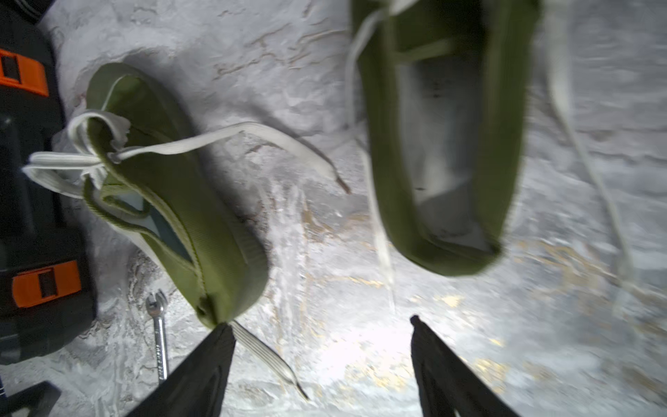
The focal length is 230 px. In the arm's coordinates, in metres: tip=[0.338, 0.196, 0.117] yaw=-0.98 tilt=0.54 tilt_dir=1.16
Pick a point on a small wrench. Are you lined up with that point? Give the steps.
Small wrench: pixel (156, 300)
Spot straight below the gripper: (363, 265)
Gap right in the picture: about -0.236 m
Gap up in the picture: about -0.057 m
Picture right, in the arm's axes = (cos(yaw), sin(yaw)) = (cos(-0.98), sin(-0.98)) = (0.557, -0.830)
Picture up, in the arm's axes = (-sin(yaw), cos(yaw)) = (0.830, 0.557)
Move = gap right * picture right + gap up * picture up = -0.236 * (0.557, -0.830) + (-0.057) * (0.830, 0.557) = (-0.179, 0.164) m
Target = tip + move = (0.338, 0.196) + (-0.179, 0.164) = (0.159, 0.360) m
Length of the move = sqrt((-0.179)^2 + 0.164^2) = 0.243 m
Lined up (within 0.02 m)? 0.243 >= 0.02, so no
